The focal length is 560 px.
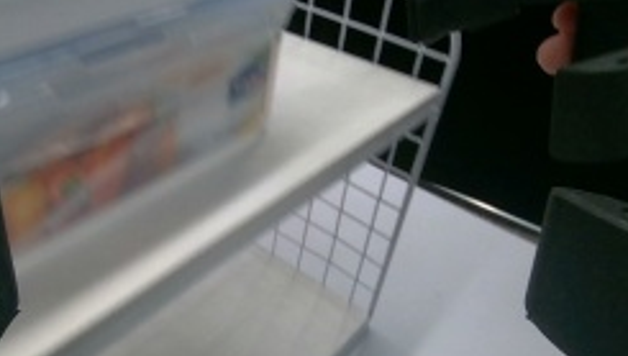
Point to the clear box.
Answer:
(8,106)

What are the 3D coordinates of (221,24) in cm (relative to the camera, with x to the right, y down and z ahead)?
(-3.2, -5.2, 18.9)

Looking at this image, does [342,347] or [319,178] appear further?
[342,347]

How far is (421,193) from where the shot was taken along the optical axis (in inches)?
23.33

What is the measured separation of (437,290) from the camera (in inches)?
18.84

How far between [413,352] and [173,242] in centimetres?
28.6

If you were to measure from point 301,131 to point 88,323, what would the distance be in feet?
0.448

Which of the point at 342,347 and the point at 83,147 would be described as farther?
the point at 342,347

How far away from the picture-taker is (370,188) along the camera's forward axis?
22.59 inches

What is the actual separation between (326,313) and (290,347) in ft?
0.143

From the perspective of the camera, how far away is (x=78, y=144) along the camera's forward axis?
16.0 centimetres

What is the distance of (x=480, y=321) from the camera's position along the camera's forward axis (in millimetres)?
458

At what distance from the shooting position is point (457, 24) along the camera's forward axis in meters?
0.228

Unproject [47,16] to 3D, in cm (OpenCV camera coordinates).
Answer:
(-7.7, -4.7, 15.5)

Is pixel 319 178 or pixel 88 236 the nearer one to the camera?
pixel 88 236

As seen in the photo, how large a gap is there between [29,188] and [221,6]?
0.086 meters

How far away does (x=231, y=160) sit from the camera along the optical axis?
9.06 inches

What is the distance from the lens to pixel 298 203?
0.752ft
